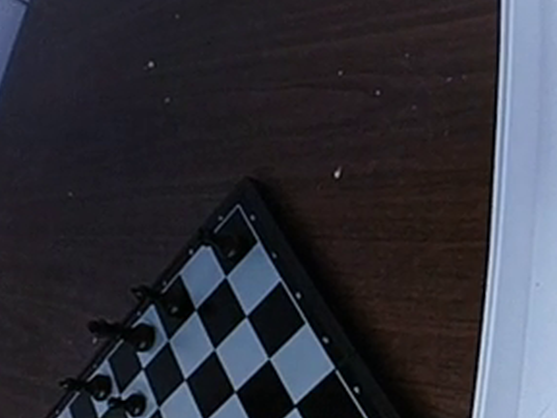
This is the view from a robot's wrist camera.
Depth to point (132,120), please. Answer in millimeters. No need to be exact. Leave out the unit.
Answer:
554
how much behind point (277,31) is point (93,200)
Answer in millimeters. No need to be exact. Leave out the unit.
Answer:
102
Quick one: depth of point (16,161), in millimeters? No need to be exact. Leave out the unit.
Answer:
700
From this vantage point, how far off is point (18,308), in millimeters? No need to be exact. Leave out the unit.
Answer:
606
